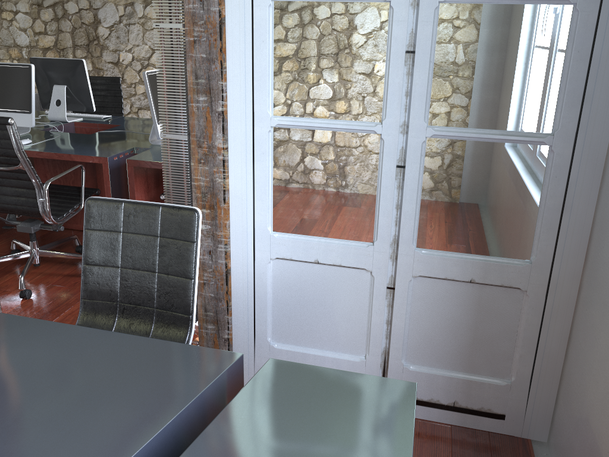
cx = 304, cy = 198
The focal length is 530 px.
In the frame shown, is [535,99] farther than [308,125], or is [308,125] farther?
[308,125]

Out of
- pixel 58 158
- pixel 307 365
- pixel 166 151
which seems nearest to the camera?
pixel 307 365

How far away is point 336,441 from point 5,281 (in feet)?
9.05

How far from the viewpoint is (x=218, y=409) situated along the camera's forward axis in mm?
1339

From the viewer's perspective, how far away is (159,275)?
1.78 meters

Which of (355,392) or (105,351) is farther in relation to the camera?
(105,351)

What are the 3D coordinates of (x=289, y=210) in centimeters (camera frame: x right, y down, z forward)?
(-6, 5, 200)

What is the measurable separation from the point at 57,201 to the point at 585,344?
2858 mm

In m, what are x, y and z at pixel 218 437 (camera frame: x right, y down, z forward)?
(-0.18, 0.51, 1.12)

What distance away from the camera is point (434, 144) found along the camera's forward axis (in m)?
1.80

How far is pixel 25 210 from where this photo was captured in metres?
2.96

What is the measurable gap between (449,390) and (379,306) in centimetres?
44

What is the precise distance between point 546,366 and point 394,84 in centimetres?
117

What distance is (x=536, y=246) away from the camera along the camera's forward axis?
181 cm

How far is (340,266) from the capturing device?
79.4 inches

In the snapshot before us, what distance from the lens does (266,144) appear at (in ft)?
6.34

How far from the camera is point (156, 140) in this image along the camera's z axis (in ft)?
11.6

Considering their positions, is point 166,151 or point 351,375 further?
point 166,151

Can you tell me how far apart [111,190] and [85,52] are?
2.70 metres

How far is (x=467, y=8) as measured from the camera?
1.65 m

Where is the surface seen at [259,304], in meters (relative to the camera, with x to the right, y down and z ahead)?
(-0.18, 0.43, 2.14)

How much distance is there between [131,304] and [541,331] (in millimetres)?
1455

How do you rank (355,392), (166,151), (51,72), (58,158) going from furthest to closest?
1. (51,72)
2. (58,158)
3. (166,151)
4. (355,392)
